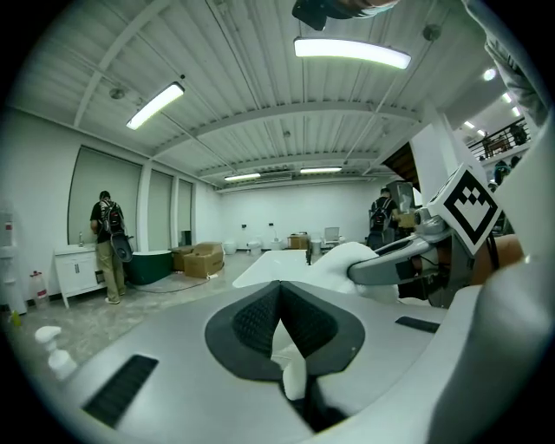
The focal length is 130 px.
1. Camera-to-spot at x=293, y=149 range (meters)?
3.14 m
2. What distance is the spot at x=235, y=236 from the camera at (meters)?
5.30 m
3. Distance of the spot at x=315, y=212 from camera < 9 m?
Yes
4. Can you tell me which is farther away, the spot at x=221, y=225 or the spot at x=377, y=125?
The spot at x=221, y=225
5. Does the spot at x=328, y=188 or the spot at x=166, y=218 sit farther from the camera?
The spot at x=328, y=188
